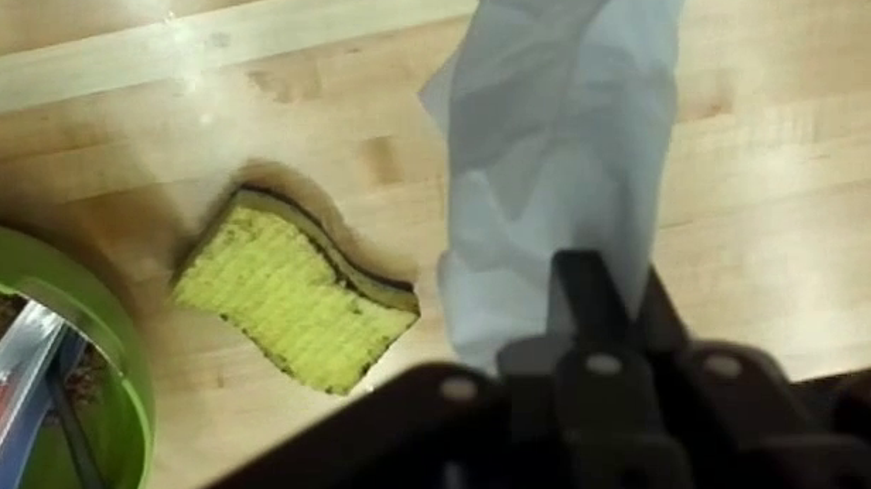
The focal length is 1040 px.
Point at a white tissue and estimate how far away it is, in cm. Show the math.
Location: (550, 101)
Opposite edges: (474, 14), (676, 49)
Span in the image = √((676 − 474)² + (49 − 14)²) = 205 px
Real span ≈ 3.5 cm
Depth = focal length × real span ÷ span in the image = 1040 × 3.5 ÷ 205 = 17.8 cm
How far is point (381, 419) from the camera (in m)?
0.11
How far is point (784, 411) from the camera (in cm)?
11.7
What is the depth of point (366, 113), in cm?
49.7
